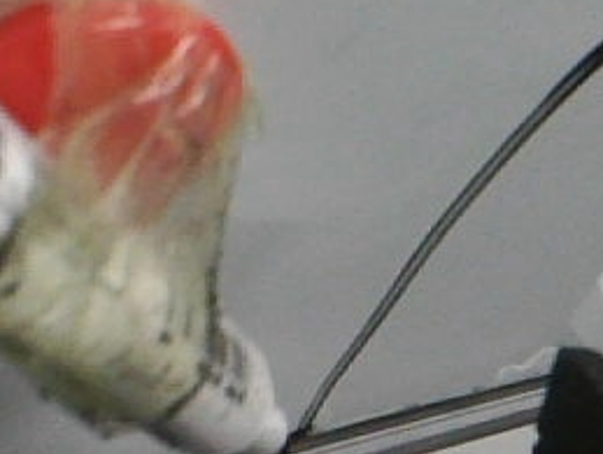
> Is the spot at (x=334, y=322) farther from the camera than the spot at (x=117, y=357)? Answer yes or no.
yes
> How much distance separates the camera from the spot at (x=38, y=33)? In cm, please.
9.0
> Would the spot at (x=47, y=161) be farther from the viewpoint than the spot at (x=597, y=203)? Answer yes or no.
no
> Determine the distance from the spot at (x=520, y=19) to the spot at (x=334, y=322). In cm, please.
7.2
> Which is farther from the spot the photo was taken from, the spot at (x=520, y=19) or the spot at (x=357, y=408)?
spot at (x=357, y=408)
